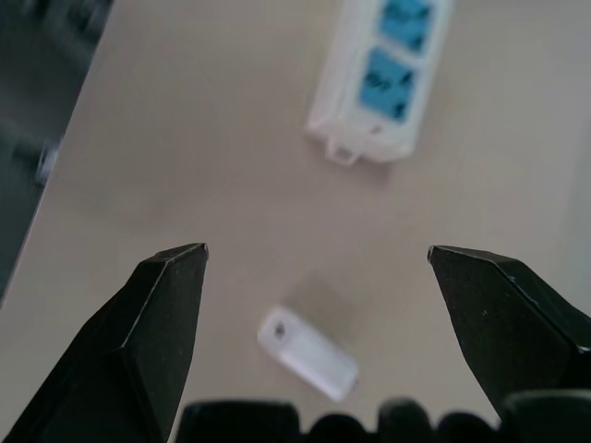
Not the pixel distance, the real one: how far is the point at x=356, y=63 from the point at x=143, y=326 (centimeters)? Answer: About 17.9 centimeters.
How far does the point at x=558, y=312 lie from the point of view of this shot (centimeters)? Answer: About 6.3 centimeters.
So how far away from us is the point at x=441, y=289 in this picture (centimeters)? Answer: About 9.9 centimeters.
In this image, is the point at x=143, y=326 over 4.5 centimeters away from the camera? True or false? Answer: True.
